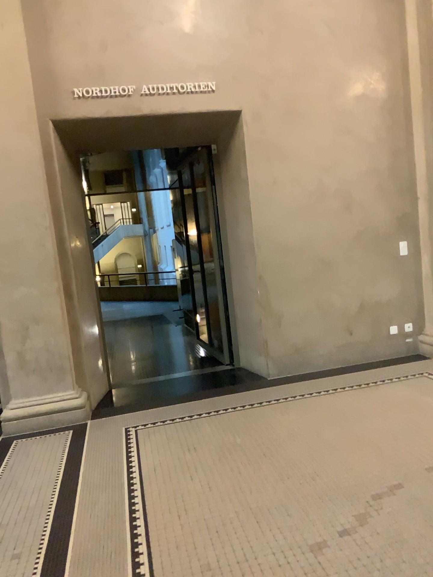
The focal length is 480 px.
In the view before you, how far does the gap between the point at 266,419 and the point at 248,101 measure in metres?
3.00

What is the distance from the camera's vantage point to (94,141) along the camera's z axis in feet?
16.3

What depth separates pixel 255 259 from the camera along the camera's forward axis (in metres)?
4.81

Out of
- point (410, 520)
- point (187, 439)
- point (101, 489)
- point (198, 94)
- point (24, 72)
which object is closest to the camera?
point (410, 520)

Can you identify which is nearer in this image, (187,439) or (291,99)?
(187,439)

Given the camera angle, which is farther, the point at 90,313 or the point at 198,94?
the point at 90,313

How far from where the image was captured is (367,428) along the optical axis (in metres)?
3.47

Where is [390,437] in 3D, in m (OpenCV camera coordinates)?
(1.21, 1.07, 3.30)

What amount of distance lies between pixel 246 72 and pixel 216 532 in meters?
4.04

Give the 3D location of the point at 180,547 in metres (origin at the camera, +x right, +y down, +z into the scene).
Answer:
(-0.18, 1.33, 2.39)

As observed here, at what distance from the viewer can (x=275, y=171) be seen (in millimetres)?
4777

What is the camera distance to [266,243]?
4801mm

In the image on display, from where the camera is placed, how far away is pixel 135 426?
3971 mm

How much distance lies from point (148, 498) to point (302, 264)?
113 inches

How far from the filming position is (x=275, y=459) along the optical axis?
3.16 metres

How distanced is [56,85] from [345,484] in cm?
395

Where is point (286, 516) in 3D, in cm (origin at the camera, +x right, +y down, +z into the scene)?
(38, 125, 254)

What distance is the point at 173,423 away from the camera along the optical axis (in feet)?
13.0

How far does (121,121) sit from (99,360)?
7.74ft

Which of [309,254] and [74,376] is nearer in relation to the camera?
[74,376]

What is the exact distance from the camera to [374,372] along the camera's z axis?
4.74 m

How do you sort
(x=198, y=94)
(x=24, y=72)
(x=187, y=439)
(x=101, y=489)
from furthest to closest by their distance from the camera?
(x=198, y=94)
(x=24, y=72)
(x=187, y=439)
(x=101, y=489)

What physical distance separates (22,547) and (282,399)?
2.40m
